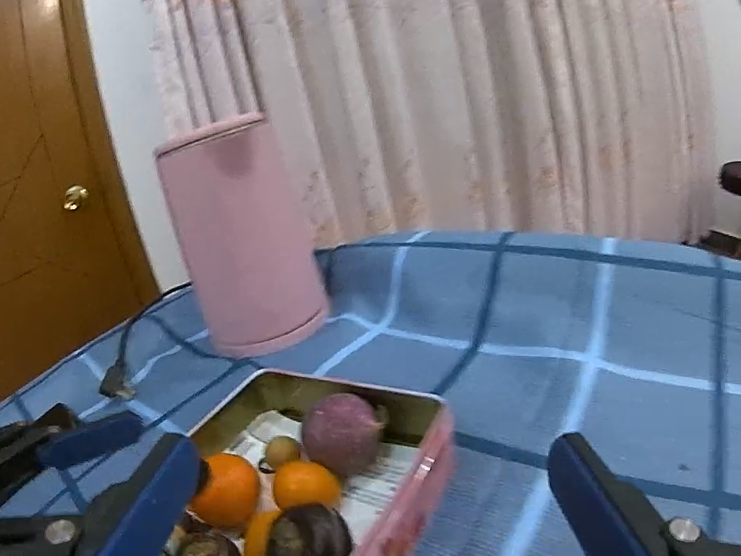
**Question:** Which direction, right or left, gets the pink metal tin @ (383, 550) over to the tall pink cylinder?
**Answer:** Left.

**Question:** In camera depth, does carrying the tall pink cylinder to the large purple fruit @ (344, 433) take it farther from the lens or closer to the lens?
**Answer:** Closer.

**Question:** Relative to the photo, should the pink metal tin @ (383, 550) be pushed down or up so it arrives at the tall pink cylinder?
**Answer:** Up.

**Question:** From what you can see, is the tall pink cylinder narrow enough to fit between fingers opened to 70mm?
**Answer:** Nope.

